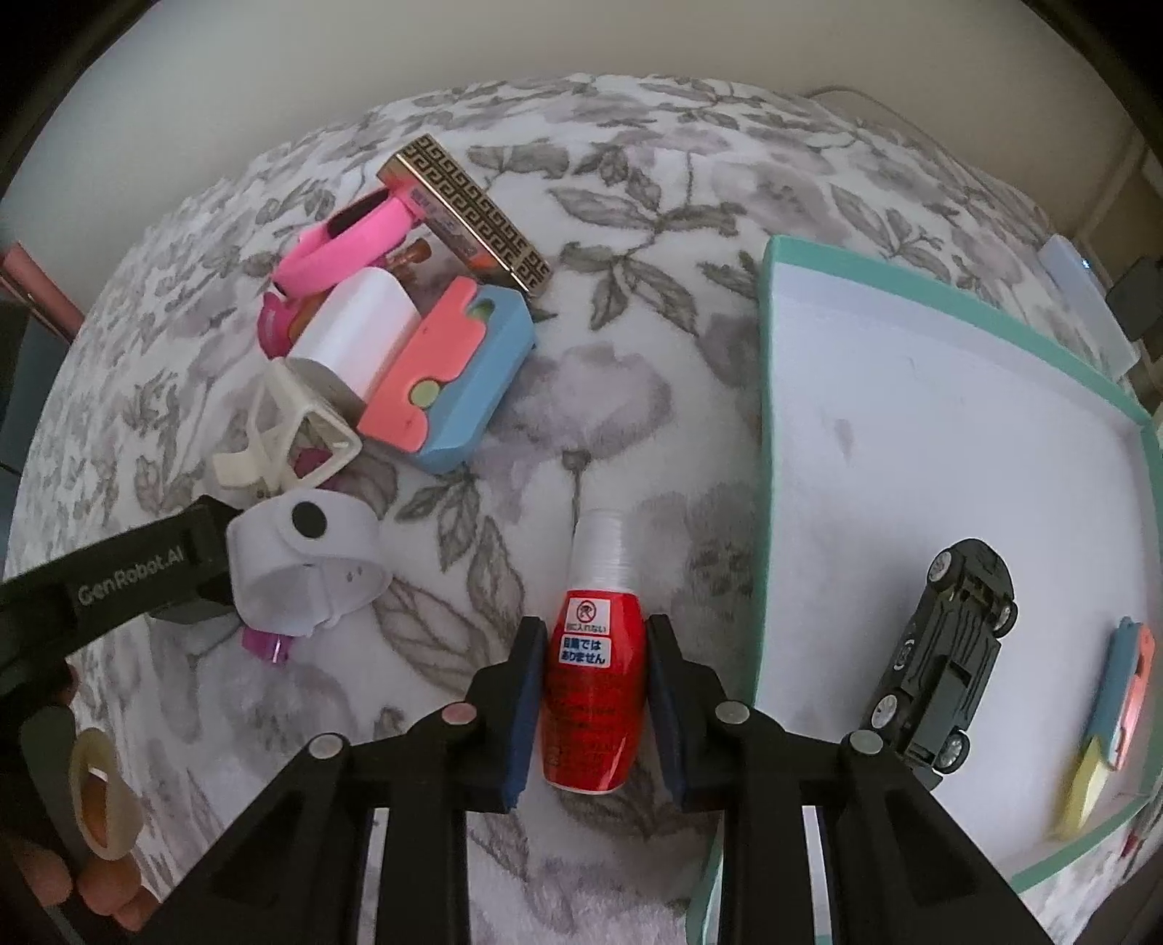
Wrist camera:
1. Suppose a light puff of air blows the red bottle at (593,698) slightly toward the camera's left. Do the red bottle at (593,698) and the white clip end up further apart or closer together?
closer together
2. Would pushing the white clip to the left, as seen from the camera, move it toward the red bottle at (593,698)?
no
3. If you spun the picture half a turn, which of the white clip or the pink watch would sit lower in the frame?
the pink watch
